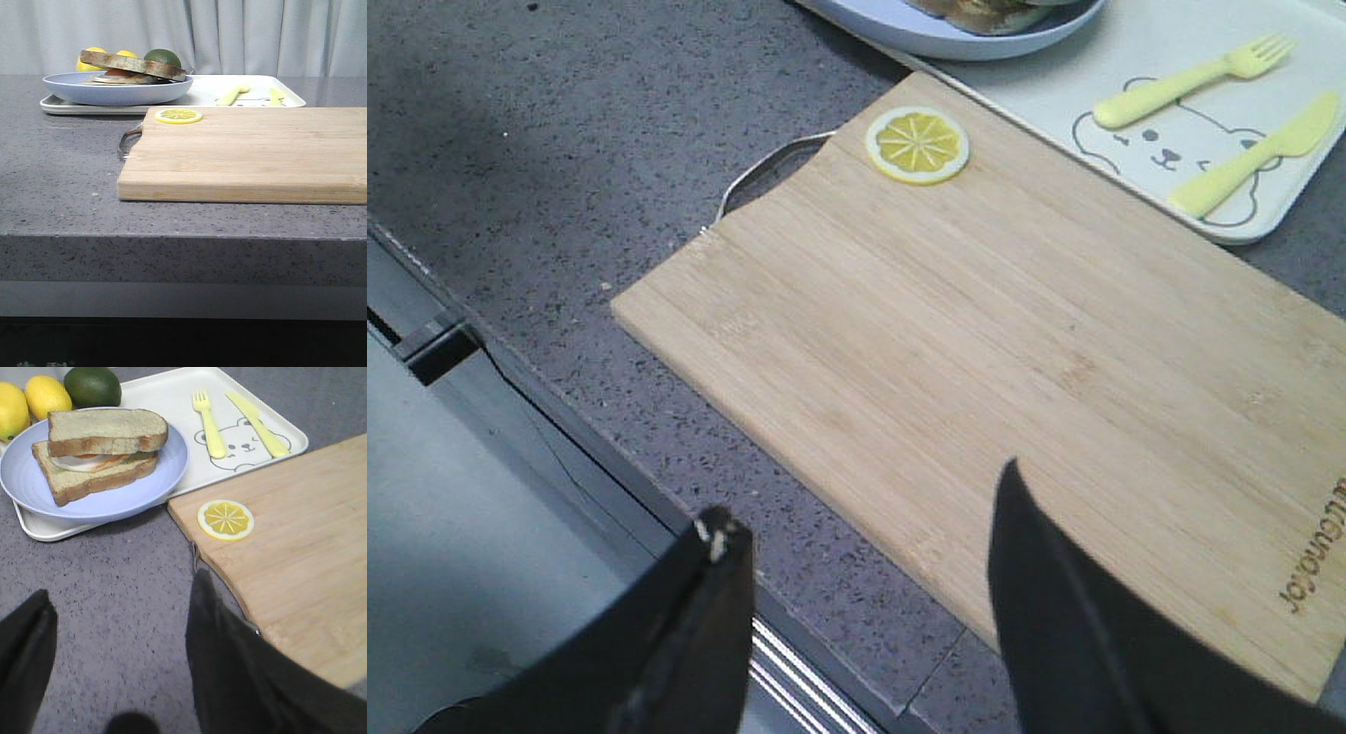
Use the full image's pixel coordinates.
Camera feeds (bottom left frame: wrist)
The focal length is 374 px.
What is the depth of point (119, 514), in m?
0.374
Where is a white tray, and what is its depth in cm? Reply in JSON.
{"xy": [174, 397], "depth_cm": 58.9}
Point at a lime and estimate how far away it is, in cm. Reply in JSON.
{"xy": [91, 383], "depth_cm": 52.3}
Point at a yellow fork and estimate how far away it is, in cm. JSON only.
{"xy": [211, 424], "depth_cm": 52.1}
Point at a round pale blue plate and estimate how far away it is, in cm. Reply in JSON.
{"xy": [28, 482], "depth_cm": 46.0}
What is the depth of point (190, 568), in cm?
38.0
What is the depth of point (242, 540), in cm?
37.9
